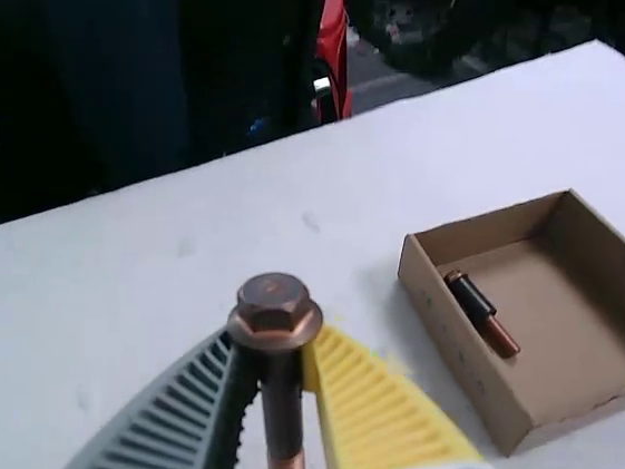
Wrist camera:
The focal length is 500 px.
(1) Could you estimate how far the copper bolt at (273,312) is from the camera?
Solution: 4.2 in
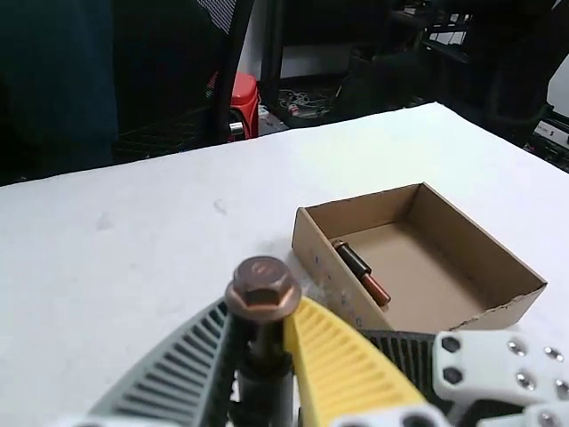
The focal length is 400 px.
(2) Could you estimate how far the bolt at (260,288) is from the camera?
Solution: 4.1 in
